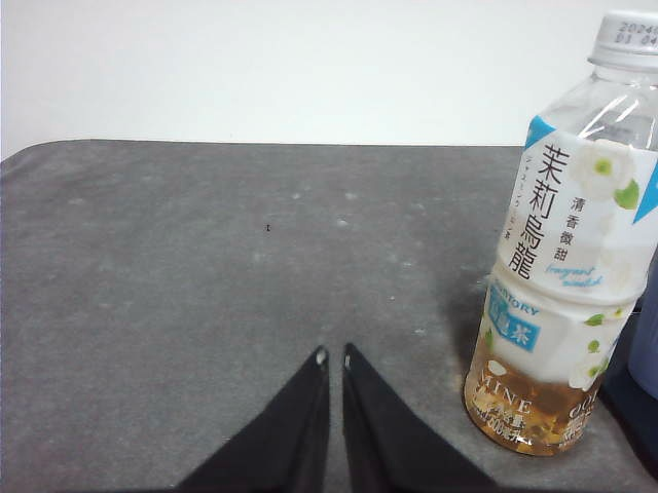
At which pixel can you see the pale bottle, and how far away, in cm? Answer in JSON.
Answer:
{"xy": [565, 258], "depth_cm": 19.5}

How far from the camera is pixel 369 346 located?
0.32 meters

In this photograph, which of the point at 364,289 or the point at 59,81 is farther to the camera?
the point at 59,81

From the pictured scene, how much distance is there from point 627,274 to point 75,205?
1.672 ft

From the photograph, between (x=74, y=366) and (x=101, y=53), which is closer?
(x=74, y=366)

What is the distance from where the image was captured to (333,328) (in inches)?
13.36

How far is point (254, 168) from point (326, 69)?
18.4 centimetres

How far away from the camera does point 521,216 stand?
0.21 m

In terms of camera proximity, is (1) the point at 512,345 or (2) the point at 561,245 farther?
(1) the point at 512,345

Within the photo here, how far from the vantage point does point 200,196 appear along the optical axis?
0.54 meters

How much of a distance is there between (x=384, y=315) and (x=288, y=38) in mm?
458

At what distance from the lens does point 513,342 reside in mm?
227

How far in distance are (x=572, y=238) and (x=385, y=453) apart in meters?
0.15

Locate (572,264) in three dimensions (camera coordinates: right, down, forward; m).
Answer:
(0.098, 0.007, 0.195)

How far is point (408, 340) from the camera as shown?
0.33 metres

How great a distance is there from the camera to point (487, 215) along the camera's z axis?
51.4 cm

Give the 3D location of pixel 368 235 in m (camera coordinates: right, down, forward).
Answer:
(0.032, -0.011, 0.464)

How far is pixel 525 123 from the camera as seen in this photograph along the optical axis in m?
0.73
